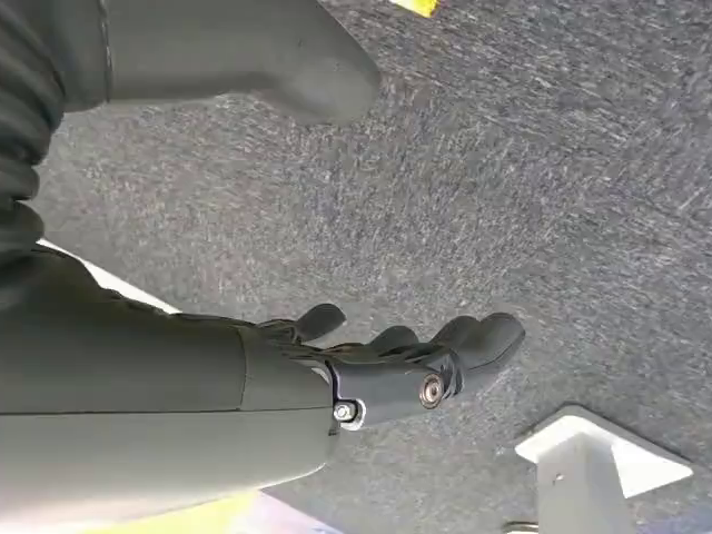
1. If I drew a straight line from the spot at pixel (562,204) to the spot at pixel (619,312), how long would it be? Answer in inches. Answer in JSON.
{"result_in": 9.9}
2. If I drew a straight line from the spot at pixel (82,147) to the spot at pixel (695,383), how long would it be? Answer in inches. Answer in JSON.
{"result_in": 56.0}
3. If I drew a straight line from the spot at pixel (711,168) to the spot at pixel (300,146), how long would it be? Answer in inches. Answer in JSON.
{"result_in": 25.5}
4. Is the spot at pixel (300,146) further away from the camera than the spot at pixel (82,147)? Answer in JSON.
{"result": false}
